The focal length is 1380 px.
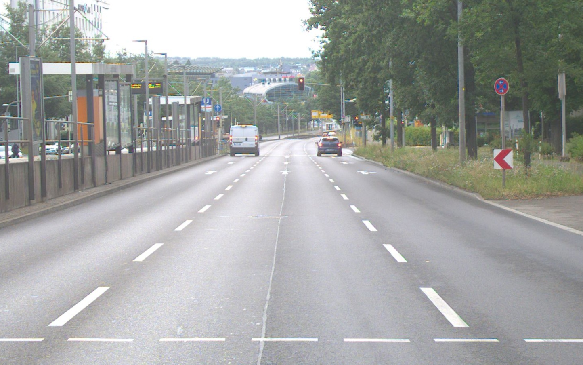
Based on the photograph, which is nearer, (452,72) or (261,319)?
(261,319)

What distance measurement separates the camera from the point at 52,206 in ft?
93.3

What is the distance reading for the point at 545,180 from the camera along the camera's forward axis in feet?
115

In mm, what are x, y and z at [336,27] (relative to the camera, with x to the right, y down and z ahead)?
(2558, -8699, 78309)

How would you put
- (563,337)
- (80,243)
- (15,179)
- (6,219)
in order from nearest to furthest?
(563,337), (80,243), (6,219), (15,179)

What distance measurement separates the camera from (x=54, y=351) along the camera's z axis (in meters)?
10.3

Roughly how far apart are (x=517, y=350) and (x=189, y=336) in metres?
2.57

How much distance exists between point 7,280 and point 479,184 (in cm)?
2448

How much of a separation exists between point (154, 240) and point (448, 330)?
33.6 feet

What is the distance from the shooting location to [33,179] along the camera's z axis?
1120 inches

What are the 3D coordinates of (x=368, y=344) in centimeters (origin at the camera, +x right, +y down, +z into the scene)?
(58, 122, 1052)

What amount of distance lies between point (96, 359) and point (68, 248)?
9592mm

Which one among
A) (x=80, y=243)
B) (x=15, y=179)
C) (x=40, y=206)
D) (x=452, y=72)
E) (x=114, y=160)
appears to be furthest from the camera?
(x=452, y=72)

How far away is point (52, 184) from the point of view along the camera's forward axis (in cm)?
3064

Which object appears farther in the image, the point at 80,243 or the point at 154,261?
the point at 80,243

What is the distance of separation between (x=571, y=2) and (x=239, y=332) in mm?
26050

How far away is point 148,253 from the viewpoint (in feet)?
61.1

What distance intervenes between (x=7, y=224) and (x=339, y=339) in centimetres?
1338

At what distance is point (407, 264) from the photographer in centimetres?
1711

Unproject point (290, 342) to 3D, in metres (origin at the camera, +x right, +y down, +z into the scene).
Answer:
(-0.01, 1.22, 10.62)

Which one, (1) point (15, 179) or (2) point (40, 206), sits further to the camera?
(2) point (40, 206)

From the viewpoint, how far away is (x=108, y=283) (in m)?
14.7

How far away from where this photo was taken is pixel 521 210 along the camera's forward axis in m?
29.2
